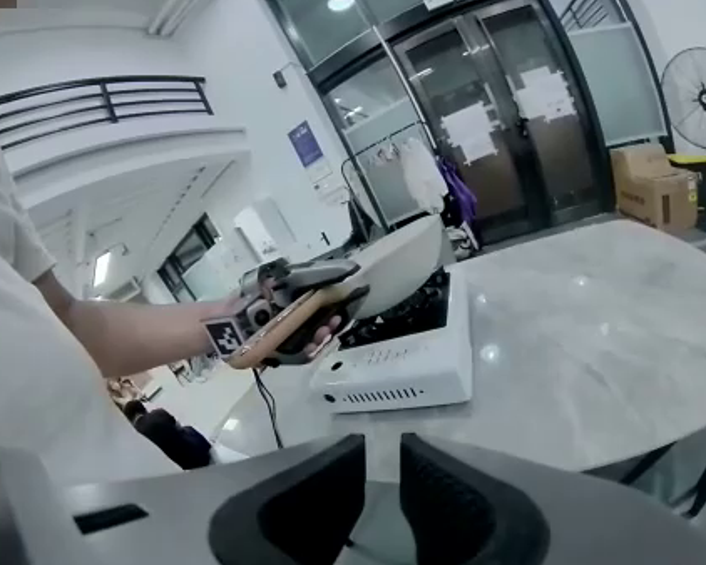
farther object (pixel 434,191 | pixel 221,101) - Pixel 221,101
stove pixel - 402,350
